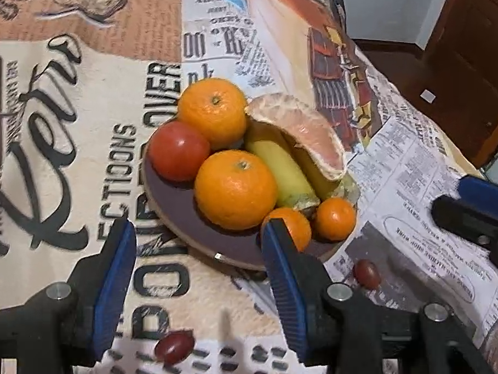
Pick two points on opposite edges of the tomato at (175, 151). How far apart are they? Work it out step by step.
Physical size ~ 4.7 cm
Endpoints: (160, 175), (192, 127)
Size in the image = sqrt((192 - 160)**2 + (175 - 127)**2) = 58 px
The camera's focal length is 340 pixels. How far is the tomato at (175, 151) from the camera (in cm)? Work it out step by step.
Depth = focal length * physical size / size in the image = 340 * 4.7 / 58 = 27.6 cm
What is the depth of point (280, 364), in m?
0.19
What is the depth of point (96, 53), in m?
0.41
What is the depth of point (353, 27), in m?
1.71
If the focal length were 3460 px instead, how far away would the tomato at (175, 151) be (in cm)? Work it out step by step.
Depth = focal length * physical size / size in the image = 3460 * 4.7 / 58 = 280.4 cm
